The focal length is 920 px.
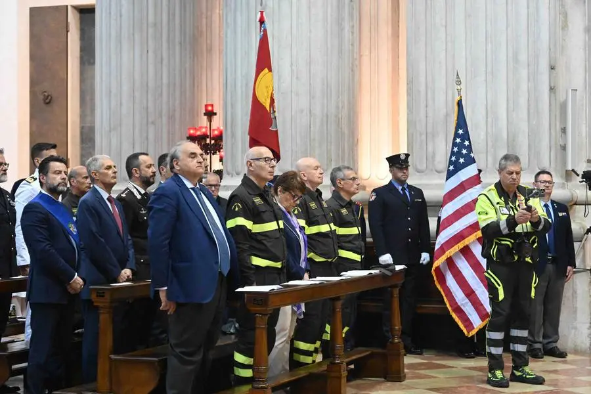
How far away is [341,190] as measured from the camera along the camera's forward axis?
7328 mm

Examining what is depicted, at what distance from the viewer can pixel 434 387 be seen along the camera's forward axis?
655 centimetres

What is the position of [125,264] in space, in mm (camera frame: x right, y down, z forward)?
(-1157, 457, 6223)

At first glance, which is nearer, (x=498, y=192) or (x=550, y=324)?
(x=498, y=192)

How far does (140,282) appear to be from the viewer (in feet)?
19.2

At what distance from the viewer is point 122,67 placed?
10.4 metres

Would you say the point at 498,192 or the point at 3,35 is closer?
the point at 498,192

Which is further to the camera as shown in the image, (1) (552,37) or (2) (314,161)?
(1) (552,37)

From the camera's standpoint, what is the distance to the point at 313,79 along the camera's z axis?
912 cm

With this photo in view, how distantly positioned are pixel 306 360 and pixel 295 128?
3218 mm

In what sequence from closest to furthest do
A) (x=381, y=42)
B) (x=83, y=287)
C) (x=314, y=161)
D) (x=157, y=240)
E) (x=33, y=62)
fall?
(x=157, y=240), (x=83, y=287), (x=314, y=161), (x=381, y=42), (x=33, y=62)

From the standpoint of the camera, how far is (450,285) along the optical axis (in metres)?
7.56

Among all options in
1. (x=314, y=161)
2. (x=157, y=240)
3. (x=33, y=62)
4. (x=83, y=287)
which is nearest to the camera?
(x=157, y=240)

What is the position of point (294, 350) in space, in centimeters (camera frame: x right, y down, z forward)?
(-1, 110, 656)

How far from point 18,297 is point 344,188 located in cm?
403

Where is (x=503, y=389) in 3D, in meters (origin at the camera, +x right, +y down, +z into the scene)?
(1.47, 1.36, 6.46)

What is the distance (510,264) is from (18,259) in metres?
3.91

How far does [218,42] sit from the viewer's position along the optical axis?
1151cm

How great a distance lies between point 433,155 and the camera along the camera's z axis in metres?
8.59

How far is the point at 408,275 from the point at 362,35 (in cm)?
347

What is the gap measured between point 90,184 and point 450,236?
2926 mm

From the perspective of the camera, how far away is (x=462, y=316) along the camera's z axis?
745 centimetres

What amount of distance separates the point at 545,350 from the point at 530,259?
5.67 ft
